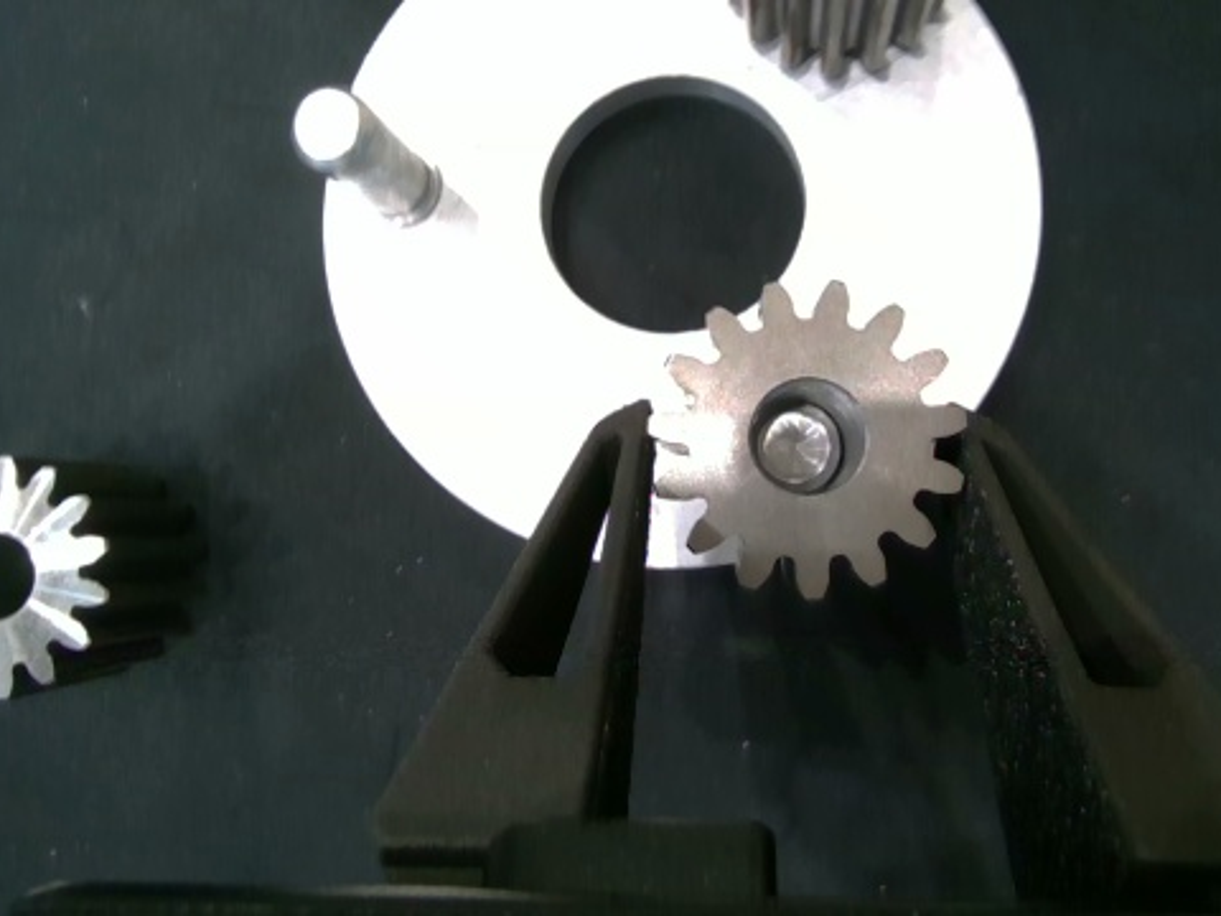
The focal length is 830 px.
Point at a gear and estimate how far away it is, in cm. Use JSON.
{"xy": [807, 431], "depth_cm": 12.1}
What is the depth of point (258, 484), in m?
0.165
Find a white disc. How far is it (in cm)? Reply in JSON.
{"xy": [497, 365], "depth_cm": 15.9}
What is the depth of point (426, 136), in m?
0.163
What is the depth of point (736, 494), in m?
0.108
